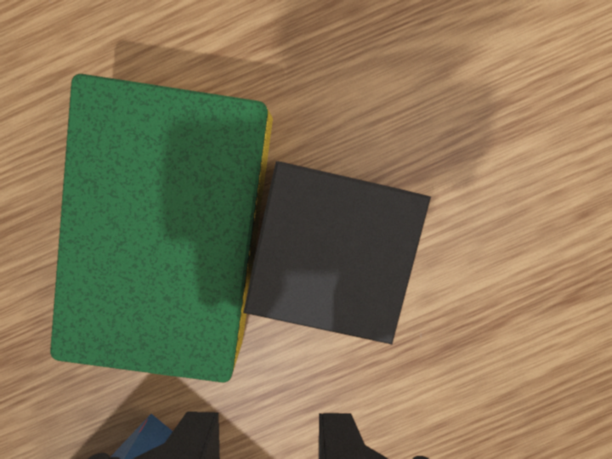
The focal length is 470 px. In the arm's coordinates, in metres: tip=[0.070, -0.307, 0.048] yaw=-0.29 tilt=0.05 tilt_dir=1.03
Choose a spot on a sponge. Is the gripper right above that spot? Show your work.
Sponge: at (157, 227)
Going straight down, the gripper lands at: (281, 328)
Gap right in the picture ≈ -0.044 m
Gap up in the picture ≈ 0.052 m
Picture right, in the arm's axes = (cos(yaw), sin(yaw)) = (cos(-0.29), sin(-0.29)) = (0.958, -0.286)
Picture up, in the arm's axes = (-sin(yaw), cos(yaw)) = (0.286, 0.958)
Move = gap right × picture right + gap up × picture up = -0.044 × (0.958, -0.286) + 0.052 × (0.286, 0.958) = (-0.027, 0.062) m
New position = tip + move = (0.070, -0.307) + (-0.027, 0.062) = (0.043, -0.245) m
Length of the move = √((-0.027)² + 0.062²) = 0.068 m
Lined up (within 0.02 m)? 0.068 ≥ 0.02, so no
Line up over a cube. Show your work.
Cube: at (335, 252)
Going straight down, the gripper lands at: (281, 328)
Gap right in the picture ≈ 0.020 m
Gap up in the picture ≈ 0.046 m
Picture right, in the arm's axes = (cos(yaw), sin(yaw)) = (cos(-0.29), sin(-0.29)) = (0.958, -0.286)
Picture up, in the arm's axes = (-sin(yaw), cos(yaw)) = (0.286, 0.958)
Move = gap right × picture right + gap up × picture up = 0.020 × (0.958, -0.286) + 0.046 × (0.286, 0.958) = (0.032, 0.038) m
New position = tip + move = (0.070, -0.307) + (0.032, 0.038) = (0.102, -0.269) m
Length of the move = √(0.032² + 0.038²) = 0.050 m
Lined up before the move (within 0.02 m)? 0.050 ≥ 0.02, so no
